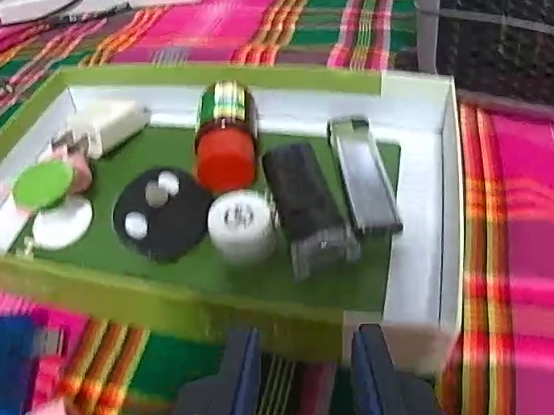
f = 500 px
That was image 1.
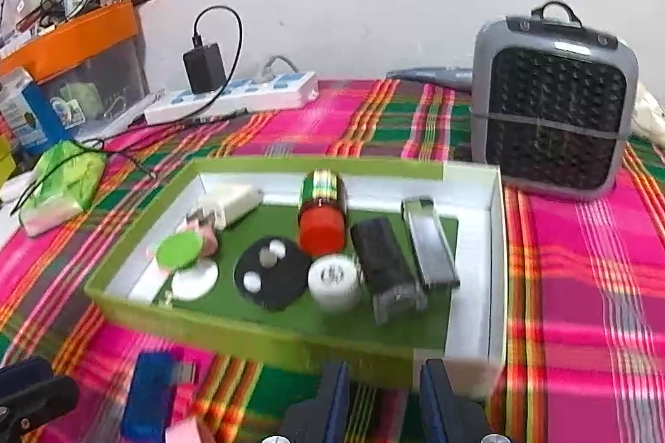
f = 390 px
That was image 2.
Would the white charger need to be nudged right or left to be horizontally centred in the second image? right
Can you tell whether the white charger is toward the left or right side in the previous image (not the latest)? left
